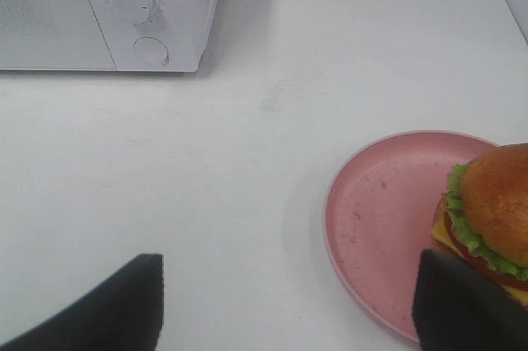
(1) distance from fingertips to the burger located at (x=515, y=216) (cm)? Number only.
Solution: 23.9
